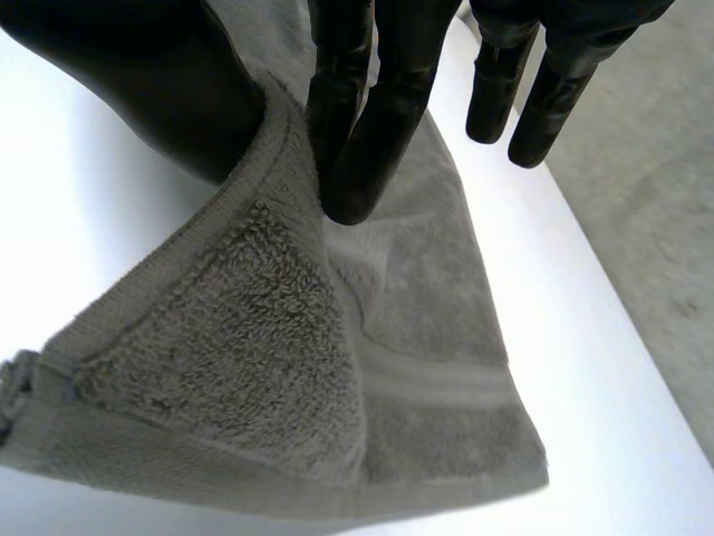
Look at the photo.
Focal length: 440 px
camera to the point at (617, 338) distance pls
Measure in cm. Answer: 61.0 cm.
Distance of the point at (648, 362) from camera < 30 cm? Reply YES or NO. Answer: NO.
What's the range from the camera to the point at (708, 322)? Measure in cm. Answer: 58.3 cm.
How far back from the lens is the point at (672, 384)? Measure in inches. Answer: 23.9 in.
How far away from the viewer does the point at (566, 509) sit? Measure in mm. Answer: 412 mm.
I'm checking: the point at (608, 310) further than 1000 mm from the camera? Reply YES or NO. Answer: NO.
